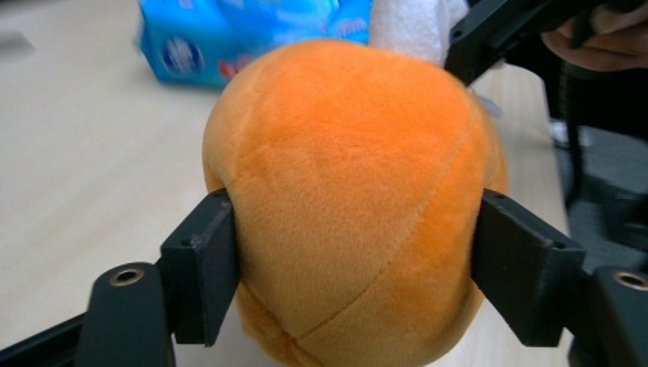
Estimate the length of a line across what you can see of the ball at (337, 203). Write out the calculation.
Actual span ≈ 6.2 cm
Edge pixels: (233, 203), (479, 203)
Apparent span = 479 - 233 = 246 px
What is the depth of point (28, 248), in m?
0.175
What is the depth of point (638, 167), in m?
1.347
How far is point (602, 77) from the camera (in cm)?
18.1
